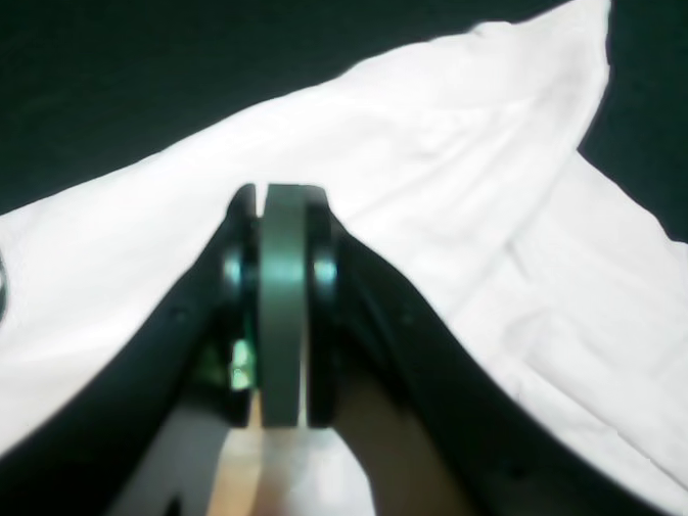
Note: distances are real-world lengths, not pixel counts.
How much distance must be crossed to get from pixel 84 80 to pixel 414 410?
18.4 cm

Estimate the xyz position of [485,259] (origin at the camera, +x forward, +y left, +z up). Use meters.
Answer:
(0.190, -0.046, -0.001)

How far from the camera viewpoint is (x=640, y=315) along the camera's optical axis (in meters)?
0.195

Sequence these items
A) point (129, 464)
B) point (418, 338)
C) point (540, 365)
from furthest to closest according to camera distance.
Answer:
point (540, 365) → point (418, 338) → point (129, 464)

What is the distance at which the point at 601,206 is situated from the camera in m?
0.203

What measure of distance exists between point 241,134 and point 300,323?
0.117 m

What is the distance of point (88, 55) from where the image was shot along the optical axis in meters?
0.197

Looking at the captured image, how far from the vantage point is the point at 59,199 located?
0.609 feet

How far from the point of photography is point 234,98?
0.655ft

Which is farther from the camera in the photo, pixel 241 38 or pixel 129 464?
pixel 241 38

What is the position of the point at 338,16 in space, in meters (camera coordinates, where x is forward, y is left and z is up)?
(0.209, 0.002, 0.089)

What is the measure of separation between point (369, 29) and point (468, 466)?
0.184 metres

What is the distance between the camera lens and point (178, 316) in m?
0.079

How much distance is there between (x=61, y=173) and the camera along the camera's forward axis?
0.188 m

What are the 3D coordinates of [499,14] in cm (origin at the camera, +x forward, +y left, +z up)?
(21.5, -5.7, 9.0)

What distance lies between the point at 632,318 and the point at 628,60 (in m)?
0.095

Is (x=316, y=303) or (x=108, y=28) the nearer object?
(x=316, y=303)

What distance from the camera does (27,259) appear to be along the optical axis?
180 millimetres

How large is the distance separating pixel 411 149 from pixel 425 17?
5.5 cm

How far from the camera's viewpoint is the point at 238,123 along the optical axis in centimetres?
19.2

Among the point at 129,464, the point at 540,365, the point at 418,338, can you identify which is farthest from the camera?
the point at 540,365

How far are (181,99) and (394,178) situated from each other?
0.081 meters
